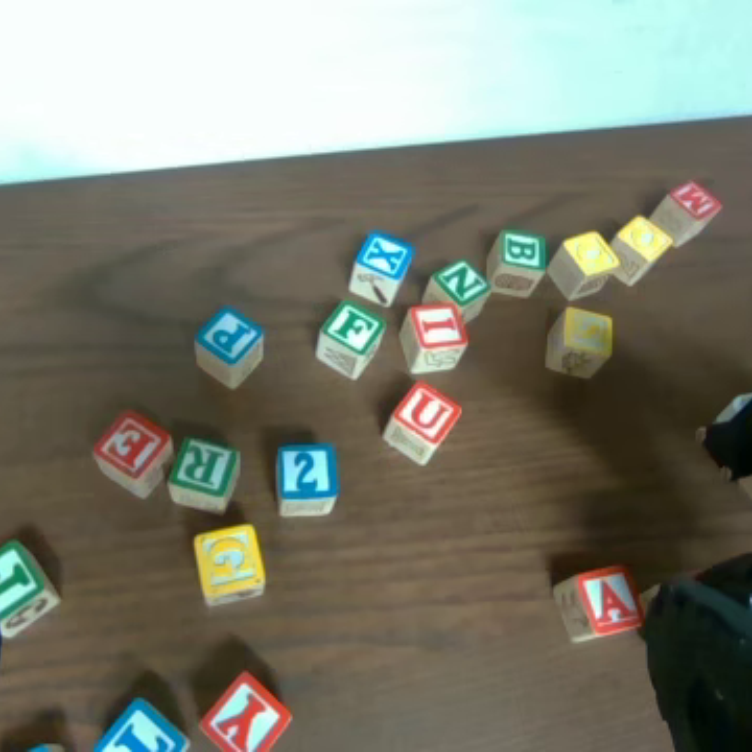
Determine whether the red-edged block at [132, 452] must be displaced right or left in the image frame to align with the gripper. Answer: right
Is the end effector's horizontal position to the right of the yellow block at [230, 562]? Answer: yes
